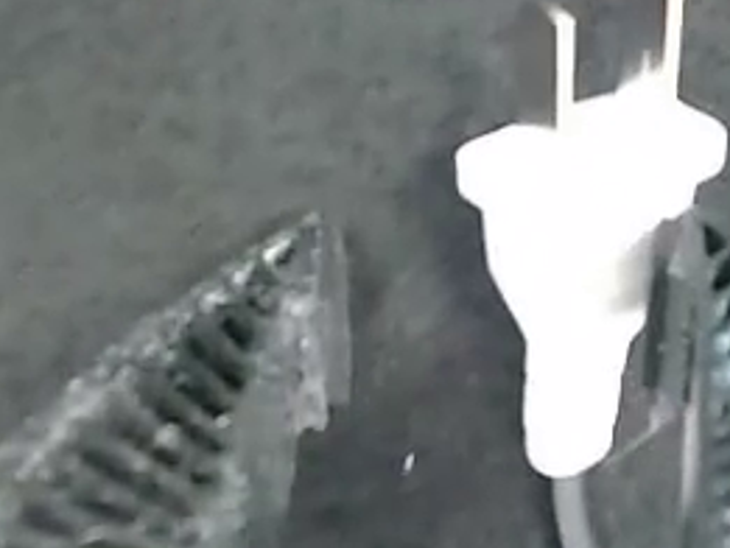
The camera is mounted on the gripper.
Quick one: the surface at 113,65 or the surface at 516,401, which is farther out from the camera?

the surface at 516,401

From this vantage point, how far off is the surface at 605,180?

11.6 cm

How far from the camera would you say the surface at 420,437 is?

13.5 cm

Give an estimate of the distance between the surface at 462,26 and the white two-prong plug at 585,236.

2.2 cm

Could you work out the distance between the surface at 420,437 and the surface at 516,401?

1.1 cm

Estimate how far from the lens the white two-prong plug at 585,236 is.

11.7 cm

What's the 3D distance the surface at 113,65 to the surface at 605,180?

4.6 cm

